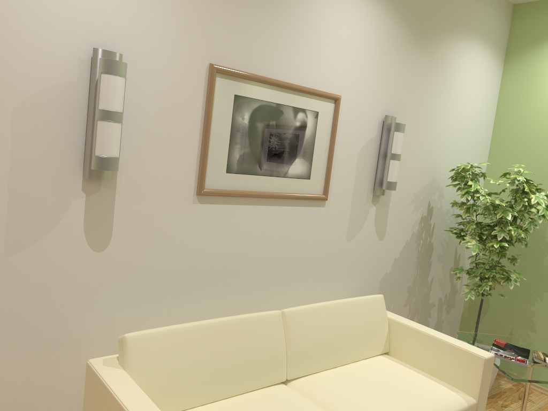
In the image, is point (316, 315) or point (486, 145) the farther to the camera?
point (486, 145)

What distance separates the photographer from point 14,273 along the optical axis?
6.75 feet

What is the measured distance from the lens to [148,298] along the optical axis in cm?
248

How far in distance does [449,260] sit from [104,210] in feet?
10.5

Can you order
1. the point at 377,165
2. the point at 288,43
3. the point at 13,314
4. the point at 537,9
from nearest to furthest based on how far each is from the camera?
the point at 13,314 < the point at 288,43 < the point at 377,165 < the point at 537,9

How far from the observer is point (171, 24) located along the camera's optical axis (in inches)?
91.3

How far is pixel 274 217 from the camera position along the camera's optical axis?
2937 millimetres

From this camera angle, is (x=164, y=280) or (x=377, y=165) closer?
(x=164, y=280)

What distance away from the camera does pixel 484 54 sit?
4148 millimetres

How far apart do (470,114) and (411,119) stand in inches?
33.3

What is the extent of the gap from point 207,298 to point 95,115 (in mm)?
1199

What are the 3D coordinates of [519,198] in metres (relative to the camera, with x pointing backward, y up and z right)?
(-3.71, 0.06, 1.92)

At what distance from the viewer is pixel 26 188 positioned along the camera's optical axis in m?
2.03

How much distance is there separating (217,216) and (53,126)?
0.97 metres

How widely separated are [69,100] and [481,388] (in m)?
2.67

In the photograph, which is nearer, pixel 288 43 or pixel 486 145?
pixel 288 43

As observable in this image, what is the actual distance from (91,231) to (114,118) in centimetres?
55

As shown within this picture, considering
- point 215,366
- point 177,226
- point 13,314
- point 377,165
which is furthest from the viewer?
point 377,165

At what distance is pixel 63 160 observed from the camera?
211cm

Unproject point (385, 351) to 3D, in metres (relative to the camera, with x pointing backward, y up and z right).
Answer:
(-3.19, -0.98, 0.75)

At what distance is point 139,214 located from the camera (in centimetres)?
238

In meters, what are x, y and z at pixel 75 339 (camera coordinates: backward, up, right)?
(-2.27, -0.64, -0.95)

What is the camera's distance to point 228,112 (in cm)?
260
